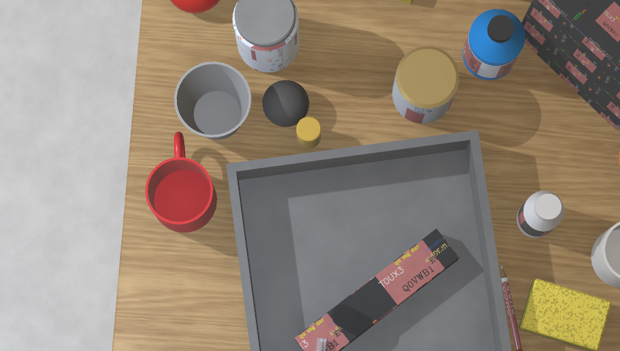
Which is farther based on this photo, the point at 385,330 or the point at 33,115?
the point at 33,115

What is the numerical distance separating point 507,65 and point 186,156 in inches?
15.93

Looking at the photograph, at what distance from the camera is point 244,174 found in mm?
2126

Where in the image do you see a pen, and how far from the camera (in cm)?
(511, 311), 213.7 cm

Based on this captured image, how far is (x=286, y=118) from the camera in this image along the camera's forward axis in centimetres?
213.2

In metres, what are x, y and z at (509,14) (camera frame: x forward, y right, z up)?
(2.090, 0.235, 0.189)

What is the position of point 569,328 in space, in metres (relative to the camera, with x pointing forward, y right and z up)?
(2.107, 0.308, -0.181)

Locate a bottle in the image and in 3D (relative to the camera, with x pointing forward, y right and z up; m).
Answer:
[493, 44], at (2.067, 0.213, 0.152)

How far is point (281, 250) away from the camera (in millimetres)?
2153

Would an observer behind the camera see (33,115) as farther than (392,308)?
Yes

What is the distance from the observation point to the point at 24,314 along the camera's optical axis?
2.930 metres

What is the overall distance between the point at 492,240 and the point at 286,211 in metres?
0.256

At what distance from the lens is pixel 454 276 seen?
7.048 ft

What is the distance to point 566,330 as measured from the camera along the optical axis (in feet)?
6.913

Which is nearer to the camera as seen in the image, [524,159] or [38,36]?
[524,159]

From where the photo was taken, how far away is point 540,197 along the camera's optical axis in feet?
6.710

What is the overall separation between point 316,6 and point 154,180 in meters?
0.300

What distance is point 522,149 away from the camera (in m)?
2.173

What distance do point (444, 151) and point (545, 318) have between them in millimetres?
236
